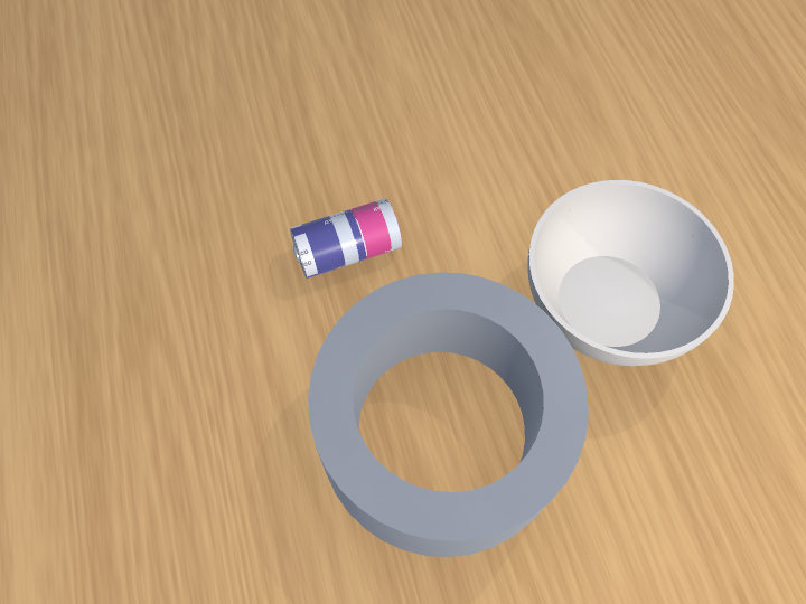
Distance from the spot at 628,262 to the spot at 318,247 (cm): 15.4
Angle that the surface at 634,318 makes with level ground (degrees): 0
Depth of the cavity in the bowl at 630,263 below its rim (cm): 3.7
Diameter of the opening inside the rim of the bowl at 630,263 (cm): 8.5
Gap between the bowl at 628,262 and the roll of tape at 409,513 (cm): 0.4
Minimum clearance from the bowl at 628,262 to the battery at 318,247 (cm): 6.3
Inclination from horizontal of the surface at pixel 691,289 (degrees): 57
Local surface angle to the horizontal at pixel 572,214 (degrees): 71
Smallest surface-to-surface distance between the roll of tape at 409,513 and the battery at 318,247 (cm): 3.5
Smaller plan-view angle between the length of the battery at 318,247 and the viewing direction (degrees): 68
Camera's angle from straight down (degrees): 26
